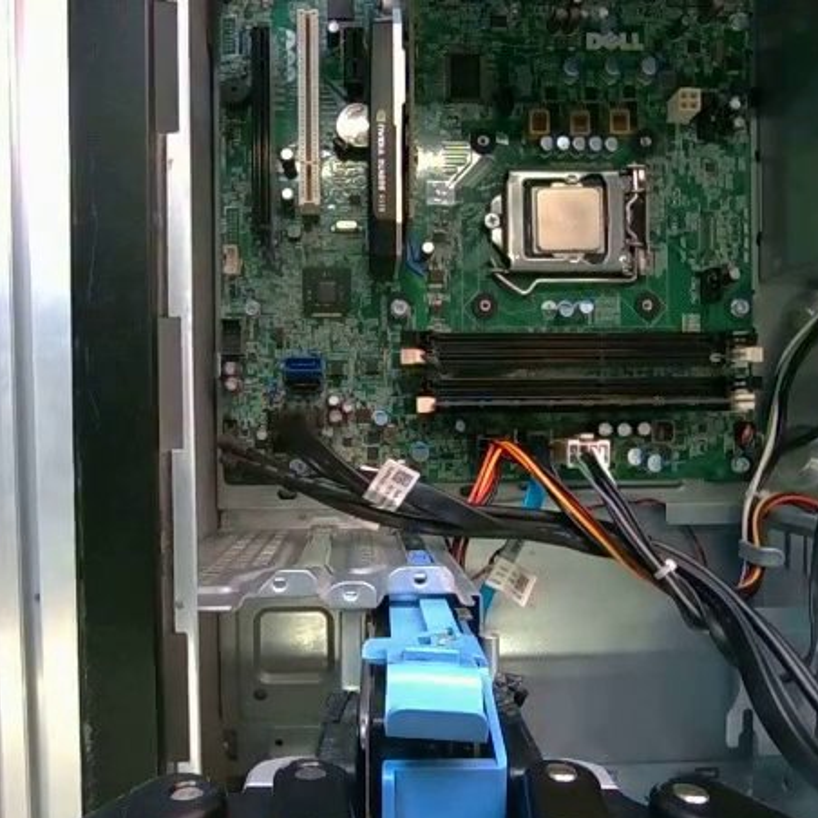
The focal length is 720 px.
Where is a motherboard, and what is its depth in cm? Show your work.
Position in the image: (487, 239)
Endpoints: (221, 241), (751, 241)
Apparent span = 751 - 221 = 530 px
Real span ≈ 24.2 cm
Distance from the camera = focal length × real span / apparent span = 720 × 24.2 / 530 = 32.9 cm
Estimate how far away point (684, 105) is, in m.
0.317
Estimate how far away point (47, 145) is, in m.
0.333
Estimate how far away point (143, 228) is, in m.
0.165
